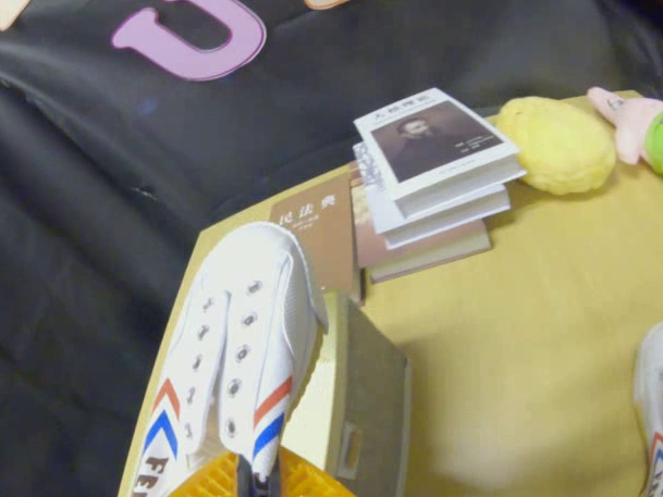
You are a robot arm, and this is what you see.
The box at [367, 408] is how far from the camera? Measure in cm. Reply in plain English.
It's 23.4 centimetres away.
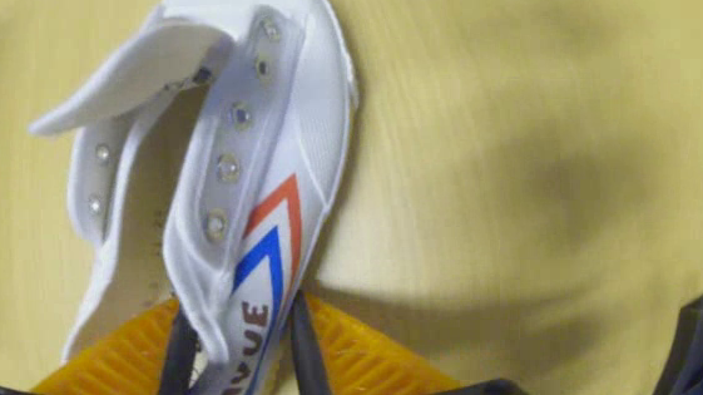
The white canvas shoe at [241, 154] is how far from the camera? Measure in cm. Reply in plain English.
It's 13.2 centimetres away.
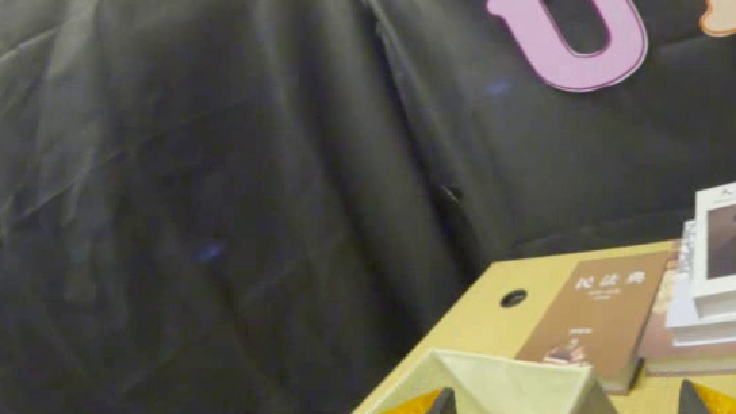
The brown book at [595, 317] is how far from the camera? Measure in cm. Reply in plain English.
It's 50.8 centimetres away.
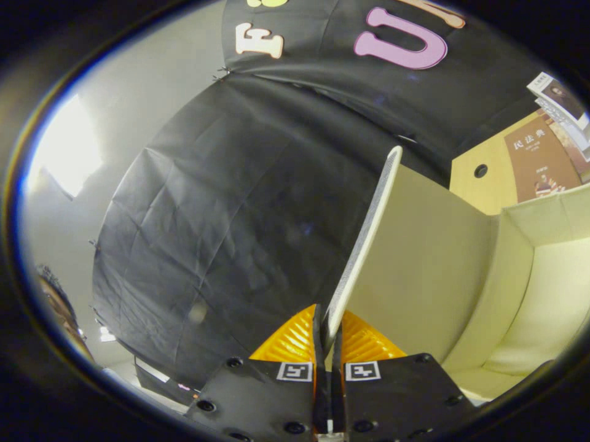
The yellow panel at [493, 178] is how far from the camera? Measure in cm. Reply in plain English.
It's 35.4 centimetres away.
